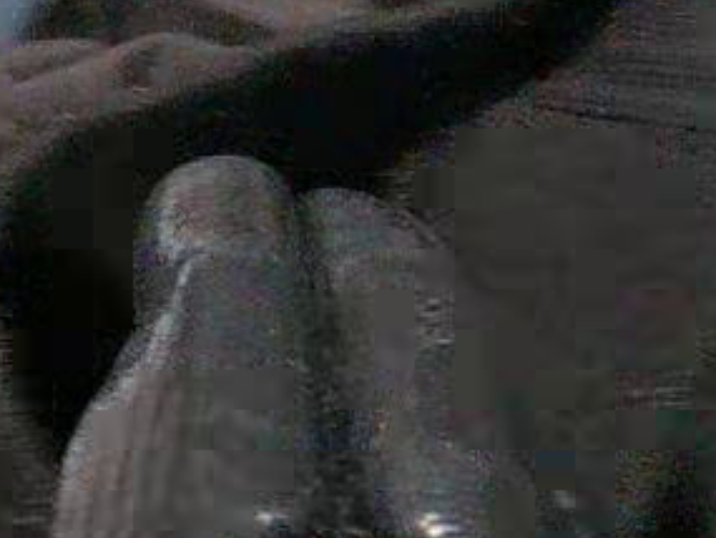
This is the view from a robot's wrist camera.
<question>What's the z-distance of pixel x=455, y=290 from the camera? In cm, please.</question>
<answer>7.2</answer>
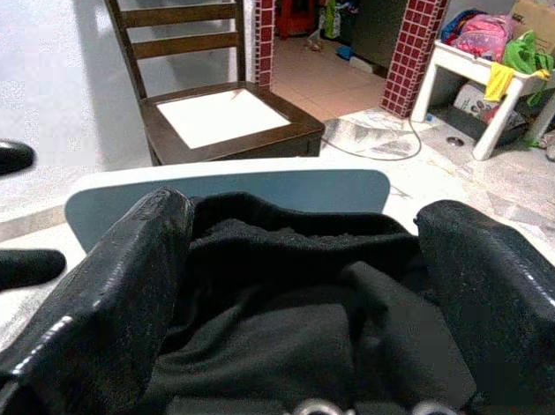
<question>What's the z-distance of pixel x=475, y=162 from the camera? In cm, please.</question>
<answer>153.9</answer>
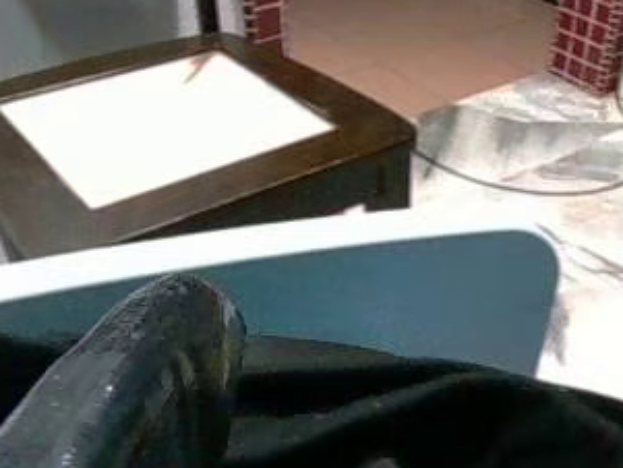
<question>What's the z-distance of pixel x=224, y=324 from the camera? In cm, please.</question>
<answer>9.6</answer>
